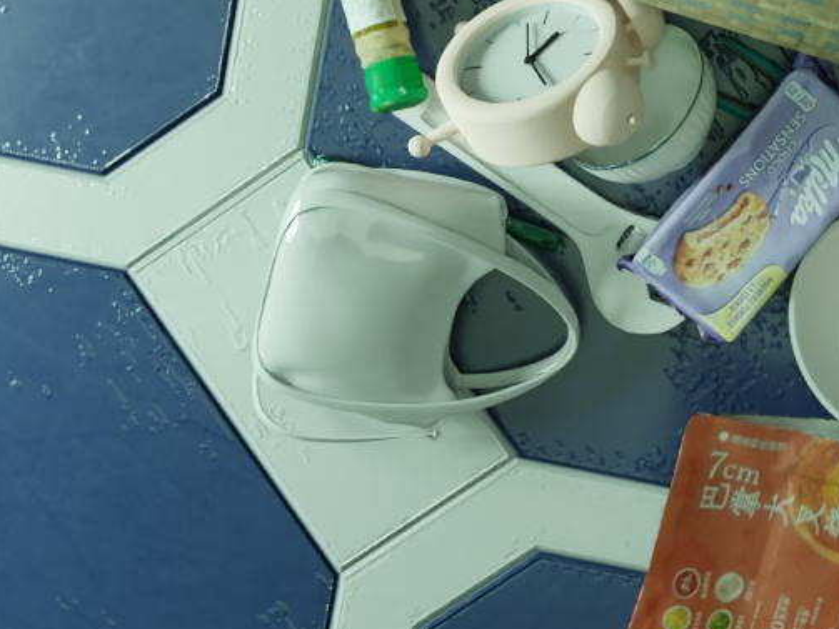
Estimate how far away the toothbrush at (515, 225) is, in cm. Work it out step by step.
Edges: (309, 150), (564, 246)
Real size across the view ≈ 19.5 cm
Size in the image = √((564 - 309)² + (246 - 150)²) = 272 px
Focal length ≈ 1530 px
Depth = focal length · real size / size in the image = 1530 · 19.5 / 272 = 109.7 cm
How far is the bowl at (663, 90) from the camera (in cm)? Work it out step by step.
Edges: (690, 34), (589, 176)
Real size across the view ≈ 12.1 cm
Size in the image = √((690 - 589)² + (176 - 34)²) = 174 px
Depth = focal length · real size / size in the image = 1530 · 12.1 / 174 = 106.4 cm
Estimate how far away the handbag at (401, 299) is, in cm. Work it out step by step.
Edges: (253, 332), (580, 332)
Real size across the view ≈ 23.3 cm
Size in the image = 580 - 253 = 327 px
Depth = focal length · real size / size in the image = 1530 · 23.3 / 327 = 109.0 cm
